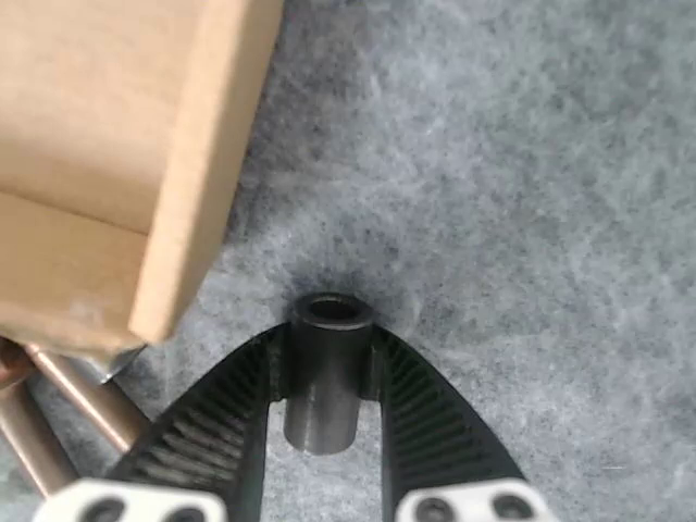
I'd like the distance from the camera to point (406, 313). Use cm. In camera coordinates, point (406, 313) has a depth of 12.0 cm.
If I drew a straight line from the sleeve located at (324, 413) to point (410, 330), how long would it be in cm? The sleeve located at (324, 413) and point (410, 330) are 2.9 cm apart.
Does the camera see point (182, 159) at a greater distance than point (307, 211)? Write 1 for yes and 0 for no. 0
Say the depth of the sleeve located at (324, 413). Use cm. The sleeve located at (324, 413) lies at roughly 10.9 cm from the camera.
Range to point (616, 151) in cm? The estimated depth of point (616, 151) from the camera is 10.8 cm.
Which of point (410, 330) or point (395, 22) is the shorter distance from the camera? From the camera's viewpoint, the closer of point (410, 330) and point (395, 22) is point (395, 22).
Depth to point (578, 408), please. Use cm. Measured from the camera, point (578, 408) is 12.9 cm away.
